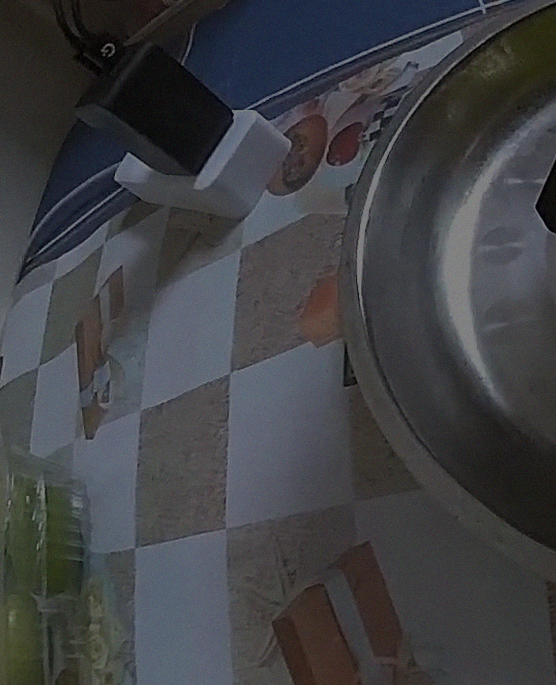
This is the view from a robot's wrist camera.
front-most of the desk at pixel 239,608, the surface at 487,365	the surface at 487,365
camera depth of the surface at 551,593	148 mm
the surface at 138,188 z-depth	356 mm
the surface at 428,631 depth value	167 mm
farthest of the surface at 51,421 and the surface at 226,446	the surface at 51,421
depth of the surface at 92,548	291 mm
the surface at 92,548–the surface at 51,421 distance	100 mm
